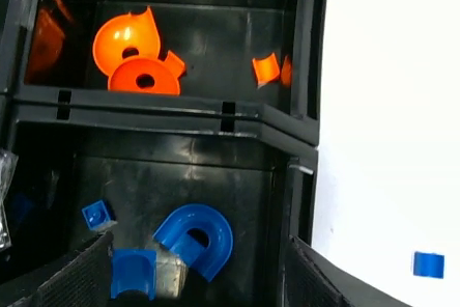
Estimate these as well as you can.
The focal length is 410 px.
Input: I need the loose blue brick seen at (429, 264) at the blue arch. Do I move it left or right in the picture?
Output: left
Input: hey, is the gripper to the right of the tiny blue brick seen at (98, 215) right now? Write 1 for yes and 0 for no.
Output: 1
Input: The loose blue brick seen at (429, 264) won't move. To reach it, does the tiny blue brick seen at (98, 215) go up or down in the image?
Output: down
